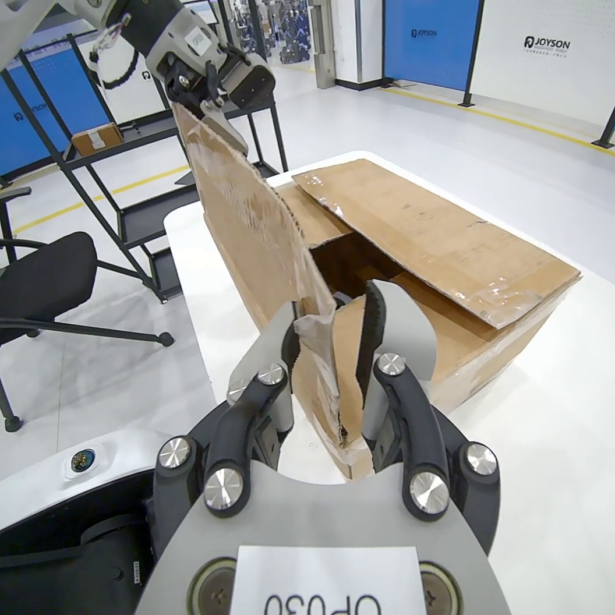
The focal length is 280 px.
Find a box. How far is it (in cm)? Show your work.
Location: (88, 141)
Edge pixels: (74, 147), (120, 131)
Span in the image = sqrt((120 - 74)**2 + (147 - 131)**2) = 49 px
Actual span ~ 15.6 cm
Depth = focal length * actual span / span in the image = 280 * 15.6 / 49 = 89.1 cm
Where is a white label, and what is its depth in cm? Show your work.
Location: (275, 579)
Edge pixels: (234, 580), (420, 580)
Span in the image = 420 - 234 = 186 px
Actual span ~ 3.2 cm
Depth = focal length * actual span / span in the image = 280 * 3.2 / 186 = 4.8 cm
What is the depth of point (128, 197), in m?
2.17
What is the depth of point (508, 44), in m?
2.24
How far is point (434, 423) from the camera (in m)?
0.07
